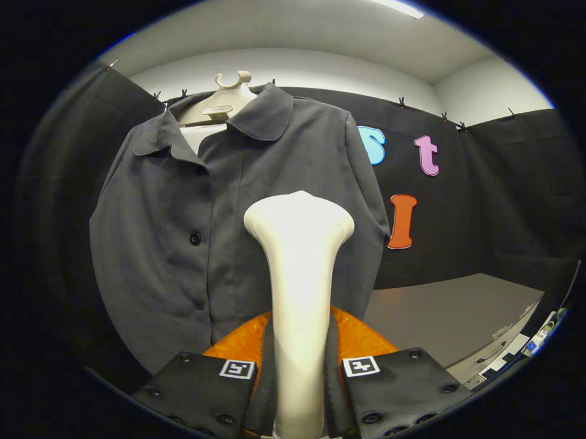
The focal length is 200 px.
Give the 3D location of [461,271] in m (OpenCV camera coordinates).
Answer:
(1.142, 0.390, 0.956)

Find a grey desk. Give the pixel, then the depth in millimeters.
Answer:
(448, 311), 272 millimeters

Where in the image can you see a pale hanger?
(226, 100)

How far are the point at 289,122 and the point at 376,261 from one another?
0.796ft

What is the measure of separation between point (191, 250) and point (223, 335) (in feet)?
0.46

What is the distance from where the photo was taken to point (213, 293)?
22.4 cm

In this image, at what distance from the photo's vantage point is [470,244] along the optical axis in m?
0.96

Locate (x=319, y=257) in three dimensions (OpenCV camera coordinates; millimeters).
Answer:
(17, 28, 124)

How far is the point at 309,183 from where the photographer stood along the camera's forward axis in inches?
9.77

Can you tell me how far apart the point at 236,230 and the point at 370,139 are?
102.2 centimetres

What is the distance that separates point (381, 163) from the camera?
37.98 inches

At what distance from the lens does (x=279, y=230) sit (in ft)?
0.44

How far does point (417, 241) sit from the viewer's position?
0.97 m

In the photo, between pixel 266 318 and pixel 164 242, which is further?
pixel 164 242

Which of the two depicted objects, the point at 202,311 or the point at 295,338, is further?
the point at 202,311

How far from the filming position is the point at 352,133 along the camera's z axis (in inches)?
10.39

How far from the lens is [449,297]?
330 mm

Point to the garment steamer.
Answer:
(299, 256)

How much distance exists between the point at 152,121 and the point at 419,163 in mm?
1238

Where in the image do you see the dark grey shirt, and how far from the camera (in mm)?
(223, 213), 236 mm

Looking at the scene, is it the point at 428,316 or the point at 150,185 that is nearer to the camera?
the point at 150,185
